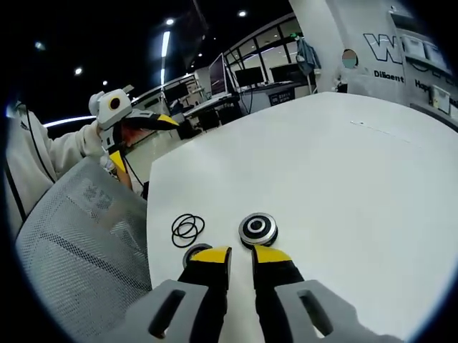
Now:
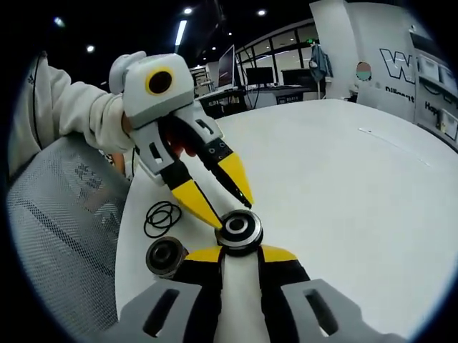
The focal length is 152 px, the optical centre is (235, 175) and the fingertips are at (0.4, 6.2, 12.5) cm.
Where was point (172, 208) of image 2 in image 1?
[195, 219]
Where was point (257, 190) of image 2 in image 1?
[266, 194]
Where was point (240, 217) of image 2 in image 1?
[258, 219]
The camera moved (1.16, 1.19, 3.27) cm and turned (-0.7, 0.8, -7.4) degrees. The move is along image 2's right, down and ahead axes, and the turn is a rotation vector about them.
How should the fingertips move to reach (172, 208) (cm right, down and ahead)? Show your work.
Match in image 1: (195, 219)
Lens distortion: too large to triangulate
Depth ≈ 18.9 cm
Right of the camera ≈ -8.5 cm
Down from the camera ≈ 4.5 cm
From the fingertips = (right, down, depth) - fingertips = (-8.5, 4.5, 18.9) - (0.4, 6.2, 12.5) = (-8.9, -1.7, 6.4) cm
Between the fingers? no
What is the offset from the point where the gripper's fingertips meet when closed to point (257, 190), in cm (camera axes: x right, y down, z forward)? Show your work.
Match in image 1: (266, 194)
Lens distortion: small
Without the rotation = (266, 194) rotated by (0.7, -0.8, 7.4) degrees = (261, 196)
Shift in y = 196 - 190 = 6 px, too small to triangulate
Depth ≈ 18.9 cm
Right of the camera = (x - centre x) * depth / focal length = (257 - 235) * 18.9 / 152 = 2.7 cm
Down from the camera = (y - centre y) * depth / focal length = (190 - 175) * 18.9 / 152 = 1.9 cm
From the fingertips = (right, down, depth) - fingertips = (2.7, 1.9, 18.9) - (0.4, 6.2, 12.5) = (2.3, -4.3, 6.4) cm
Between the fingers? no
